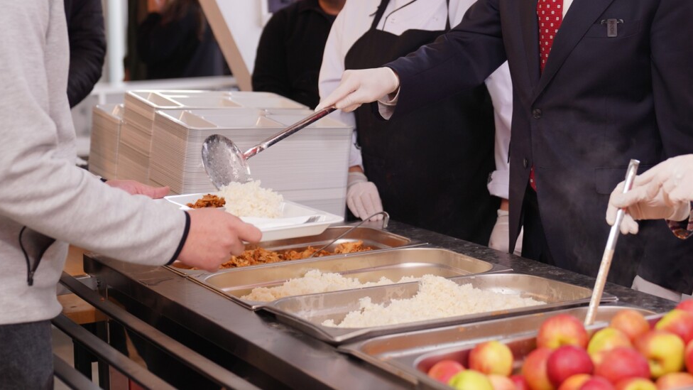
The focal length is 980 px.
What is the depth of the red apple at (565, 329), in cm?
140.1
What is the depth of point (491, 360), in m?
1.36
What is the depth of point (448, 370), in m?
1.31
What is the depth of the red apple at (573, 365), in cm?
128.4
